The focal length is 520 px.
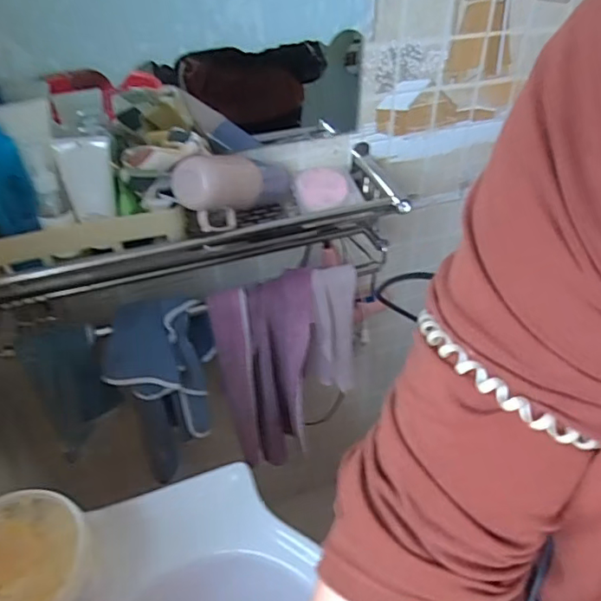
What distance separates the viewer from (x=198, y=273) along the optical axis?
782 mm

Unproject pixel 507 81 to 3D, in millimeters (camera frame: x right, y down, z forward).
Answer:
(334, -352, 788)

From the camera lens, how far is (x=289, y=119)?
3.869 ft

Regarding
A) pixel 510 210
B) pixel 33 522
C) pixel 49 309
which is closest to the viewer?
pixel 510 210

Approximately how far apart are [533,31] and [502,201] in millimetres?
705

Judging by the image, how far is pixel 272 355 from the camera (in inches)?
32.27

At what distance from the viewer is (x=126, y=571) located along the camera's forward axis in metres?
0.594

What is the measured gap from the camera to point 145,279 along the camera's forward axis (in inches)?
29.55

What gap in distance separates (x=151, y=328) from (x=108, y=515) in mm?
227

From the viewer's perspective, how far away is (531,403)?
0.211 metres

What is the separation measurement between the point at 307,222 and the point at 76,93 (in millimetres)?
347

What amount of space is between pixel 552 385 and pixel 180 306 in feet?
1.909

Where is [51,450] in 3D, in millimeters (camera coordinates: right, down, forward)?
(-442, 262, 985)

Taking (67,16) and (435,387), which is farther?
(67,16)

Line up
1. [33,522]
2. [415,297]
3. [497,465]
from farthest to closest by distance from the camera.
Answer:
[415,297]
[33,522]
[497,465]

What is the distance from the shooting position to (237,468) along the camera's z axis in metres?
0.678

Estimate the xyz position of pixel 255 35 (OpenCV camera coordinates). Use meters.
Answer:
(-0.056, -0.330, 0.617)

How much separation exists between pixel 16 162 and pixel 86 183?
0.253 ft

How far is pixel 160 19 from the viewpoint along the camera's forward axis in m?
0.588

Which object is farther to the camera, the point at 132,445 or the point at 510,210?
the point at 132,445

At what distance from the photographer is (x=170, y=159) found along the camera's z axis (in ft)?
1.948

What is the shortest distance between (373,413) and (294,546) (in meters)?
0.650

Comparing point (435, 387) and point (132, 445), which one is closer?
point (435, 387)
